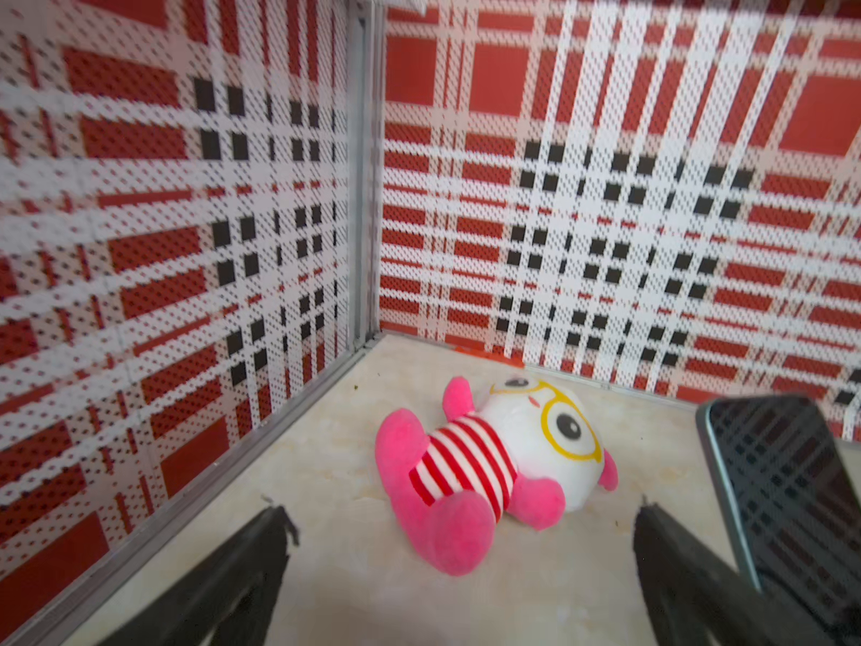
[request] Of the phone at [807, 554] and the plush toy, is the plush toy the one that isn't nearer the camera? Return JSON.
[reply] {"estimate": "yes"}
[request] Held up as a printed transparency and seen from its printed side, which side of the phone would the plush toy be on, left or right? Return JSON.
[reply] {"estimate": "left"}
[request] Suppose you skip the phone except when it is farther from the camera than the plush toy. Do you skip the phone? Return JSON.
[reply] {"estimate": "yes"}
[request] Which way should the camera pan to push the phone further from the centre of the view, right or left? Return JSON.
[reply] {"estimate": "left"}
